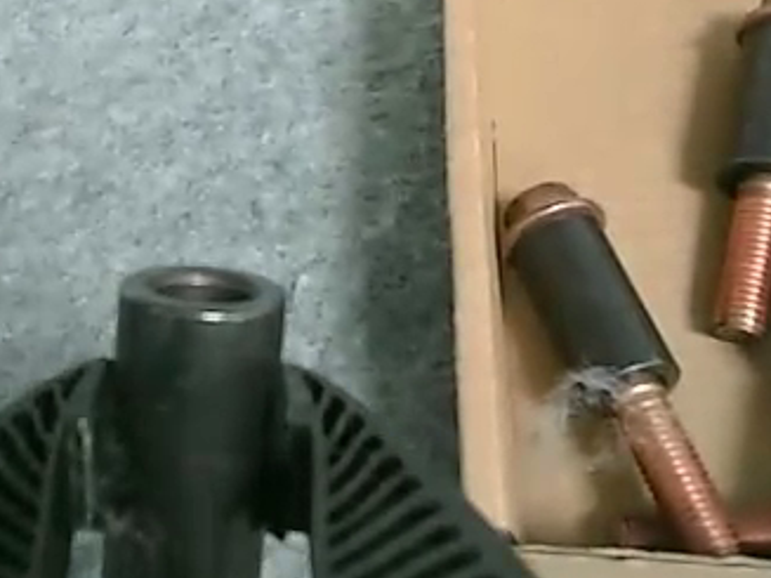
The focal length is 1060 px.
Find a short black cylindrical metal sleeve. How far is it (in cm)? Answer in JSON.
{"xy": [199, 336], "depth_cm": 11.8}
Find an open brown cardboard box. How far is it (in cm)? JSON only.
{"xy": [477, 168], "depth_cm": 18.3}
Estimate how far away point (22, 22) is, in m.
0.285
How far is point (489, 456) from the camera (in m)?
0.158
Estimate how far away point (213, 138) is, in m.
0.250
